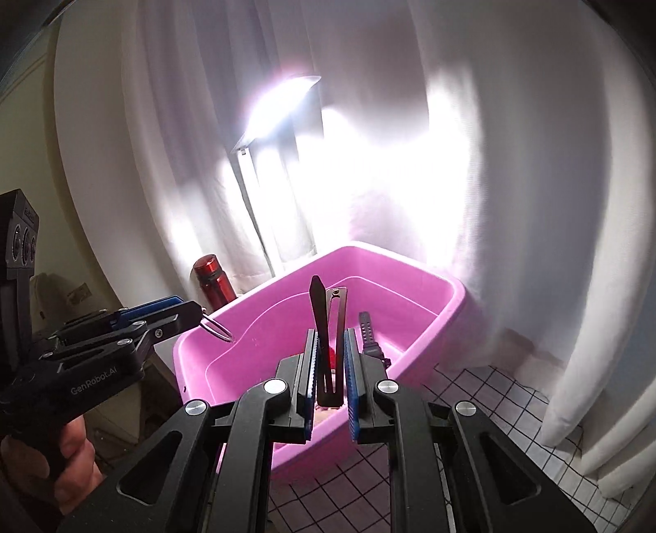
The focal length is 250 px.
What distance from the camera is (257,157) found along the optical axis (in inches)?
20.88

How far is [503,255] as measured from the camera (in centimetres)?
25.5

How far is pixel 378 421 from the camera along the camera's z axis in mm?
64

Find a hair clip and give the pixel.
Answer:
[330, 328]

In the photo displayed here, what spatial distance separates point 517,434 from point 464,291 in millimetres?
259

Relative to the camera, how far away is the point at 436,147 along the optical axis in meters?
0.266

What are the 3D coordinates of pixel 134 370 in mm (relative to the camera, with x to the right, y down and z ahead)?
(-80, 41, 75)

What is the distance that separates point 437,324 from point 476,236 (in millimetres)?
112

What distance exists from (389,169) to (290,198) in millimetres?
296

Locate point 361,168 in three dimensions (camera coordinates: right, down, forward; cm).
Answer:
(5.4, -16.2, 39.4)

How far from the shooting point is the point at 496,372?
35.1 centimetres

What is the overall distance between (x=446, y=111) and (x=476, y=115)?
0.131 ft

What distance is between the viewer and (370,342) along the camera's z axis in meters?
0.408

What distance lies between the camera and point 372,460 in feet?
0.926

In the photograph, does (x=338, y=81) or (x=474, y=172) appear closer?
(x=474, y=172)

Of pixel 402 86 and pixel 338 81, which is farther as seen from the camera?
pixel 338 81

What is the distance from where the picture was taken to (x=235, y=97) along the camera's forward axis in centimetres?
42.5

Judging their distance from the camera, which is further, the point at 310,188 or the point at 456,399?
the point at 310,188
